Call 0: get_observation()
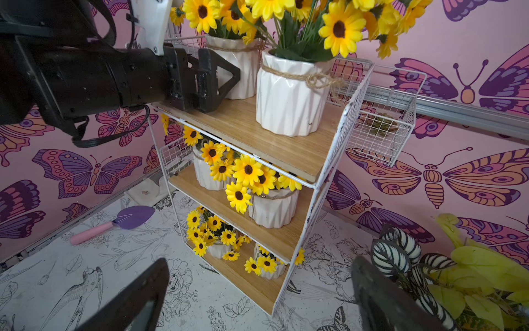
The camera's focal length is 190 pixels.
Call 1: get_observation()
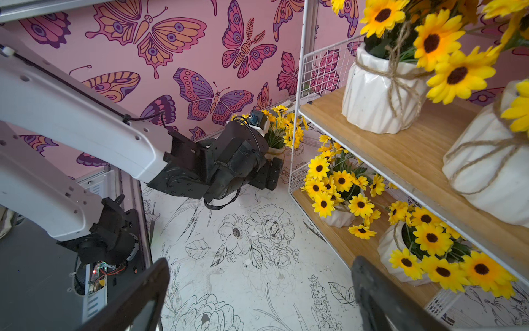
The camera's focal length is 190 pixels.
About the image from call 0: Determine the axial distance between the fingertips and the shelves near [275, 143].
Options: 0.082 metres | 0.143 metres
0.143 metres

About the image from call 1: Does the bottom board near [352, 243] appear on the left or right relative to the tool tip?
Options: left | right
right

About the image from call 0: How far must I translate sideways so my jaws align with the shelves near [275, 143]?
0.015 metres right

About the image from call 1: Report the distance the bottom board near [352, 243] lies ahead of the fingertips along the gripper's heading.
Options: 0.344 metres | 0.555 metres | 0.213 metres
0.213 metres

